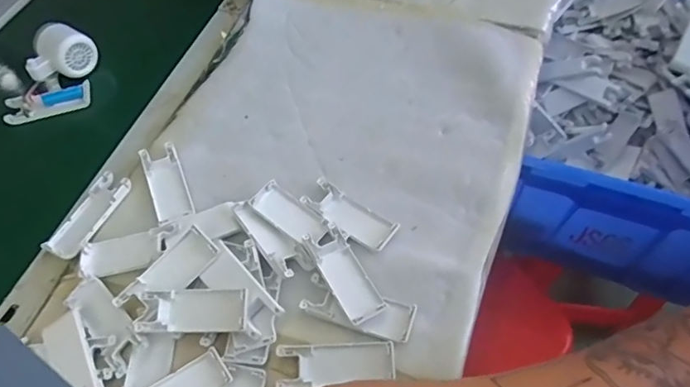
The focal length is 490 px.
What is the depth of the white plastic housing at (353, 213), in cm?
51.8
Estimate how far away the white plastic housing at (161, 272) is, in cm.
46.2
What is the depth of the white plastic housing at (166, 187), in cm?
54.3
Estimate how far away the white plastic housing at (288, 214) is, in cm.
51.4
